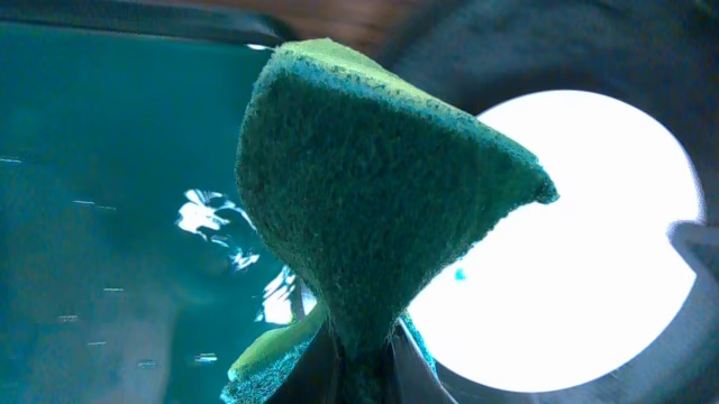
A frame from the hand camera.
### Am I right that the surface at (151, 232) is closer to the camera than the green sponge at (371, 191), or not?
no

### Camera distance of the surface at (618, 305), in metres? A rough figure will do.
0.26 metres or so.

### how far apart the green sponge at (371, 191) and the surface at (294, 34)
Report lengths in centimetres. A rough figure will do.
That's roughly 16 centimetres.

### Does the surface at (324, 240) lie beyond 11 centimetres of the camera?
no

